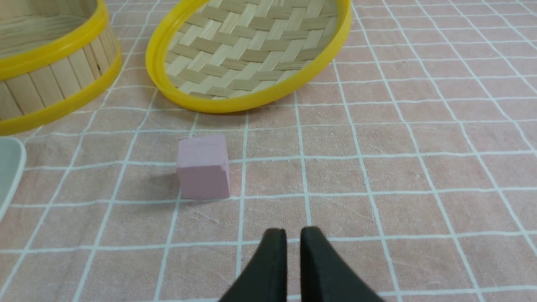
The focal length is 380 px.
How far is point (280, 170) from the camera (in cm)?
30.6
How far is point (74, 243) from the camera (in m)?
0.263
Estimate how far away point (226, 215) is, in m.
0.275
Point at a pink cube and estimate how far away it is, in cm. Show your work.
Location: (202, 150)
Endpoints: (200, 136), (205, 200)
Span in pixels = sqrt((205 - 200)^2 + (200 - 136)^2) = 64 px
True span: about 4.8 cm
Depth = focal length * true span / span in pixels = 380 * 4.8 / 64 = 28.5 cm
